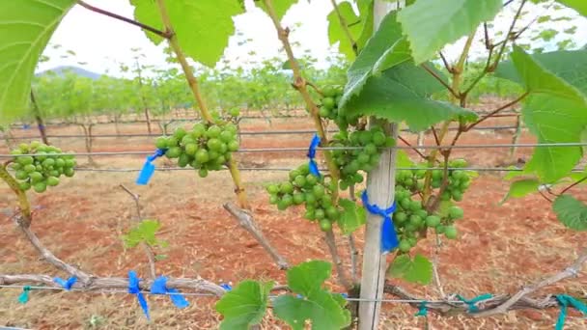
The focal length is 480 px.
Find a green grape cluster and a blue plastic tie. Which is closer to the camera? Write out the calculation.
Green grape cluster: pixel (202, 146), depth ≈ 62.0 cm
Blue plastic tie: pixel (386, 224), depth ≈ 69.9 cm
Compare the depths: 62.0 < 69.9
Closer to the camera: green grape cluster
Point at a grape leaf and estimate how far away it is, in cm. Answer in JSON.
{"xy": [405, 98], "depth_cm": 61.1}
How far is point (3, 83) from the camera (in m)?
0.54
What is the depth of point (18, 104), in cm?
55.1
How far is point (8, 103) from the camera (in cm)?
54.8
